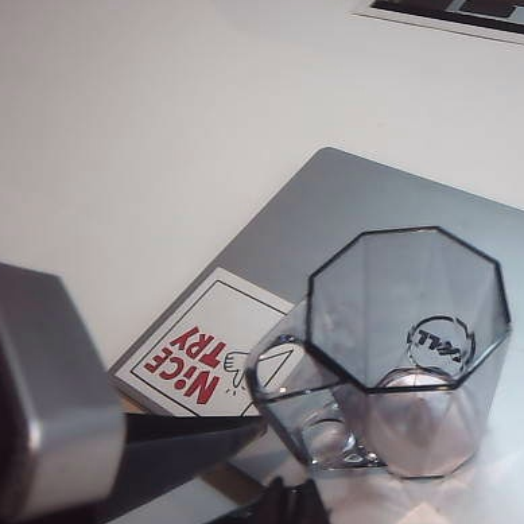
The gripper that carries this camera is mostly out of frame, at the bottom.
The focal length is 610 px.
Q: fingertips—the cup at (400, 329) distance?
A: Measured from the fingertips, the cup at (400, 329) is 25.6cm away.
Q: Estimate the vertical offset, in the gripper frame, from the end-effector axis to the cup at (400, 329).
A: The gripper's vertical error to the cup at (400, 329), expressed in its own frame, is 13.1cm down.
